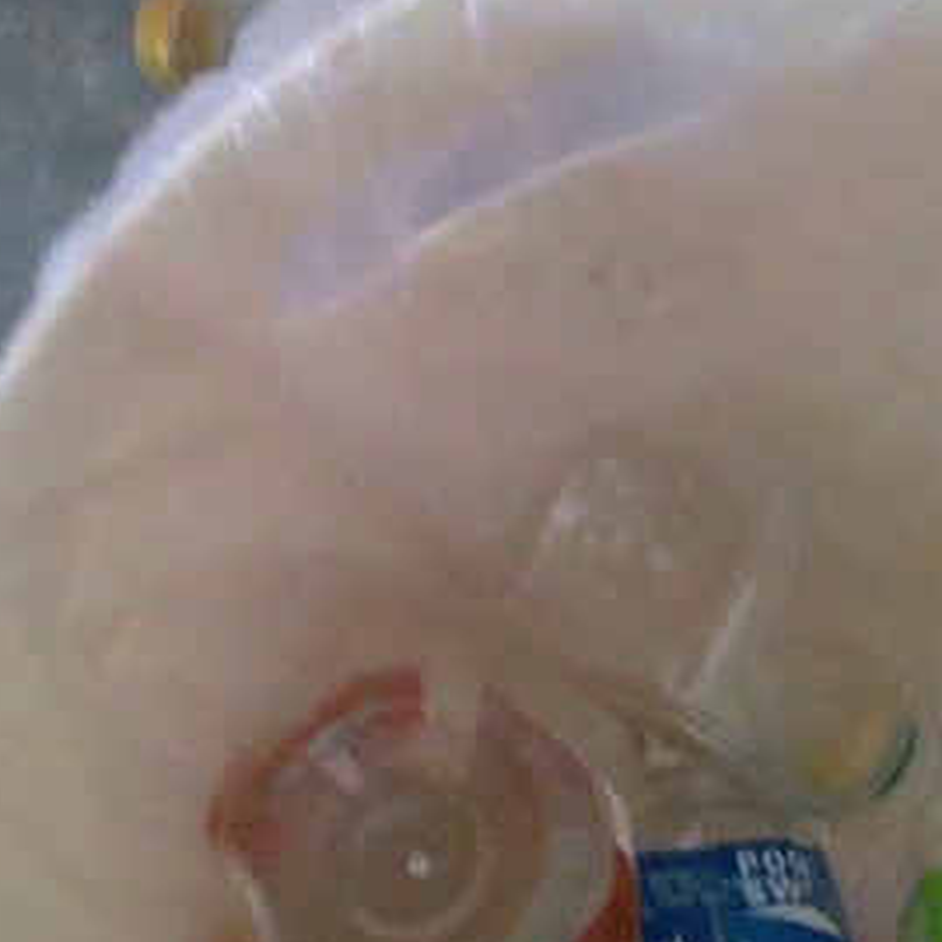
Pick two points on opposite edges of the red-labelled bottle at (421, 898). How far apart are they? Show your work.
Real size ≈ 6.9 cm
Edge pixels: (246, 898), (639, 898)
Apparent size = 639 − 246 = 393 px
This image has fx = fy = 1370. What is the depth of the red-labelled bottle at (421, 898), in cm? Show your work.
Distance = focal length × real size ÷ apparent size = 1370 × 6.9 ÷ 393 = 24.1 cm
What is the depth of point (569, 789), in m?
0.24
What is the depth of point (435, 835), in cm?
23.1
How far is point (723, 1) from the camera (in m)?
0.19
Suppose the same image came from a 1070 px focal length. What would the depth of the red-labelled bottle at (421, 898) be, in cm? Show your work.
Distance = focal length × real size ÷ apparent size = 1070 × 6.9 ÷ 393 = 18.8 cm
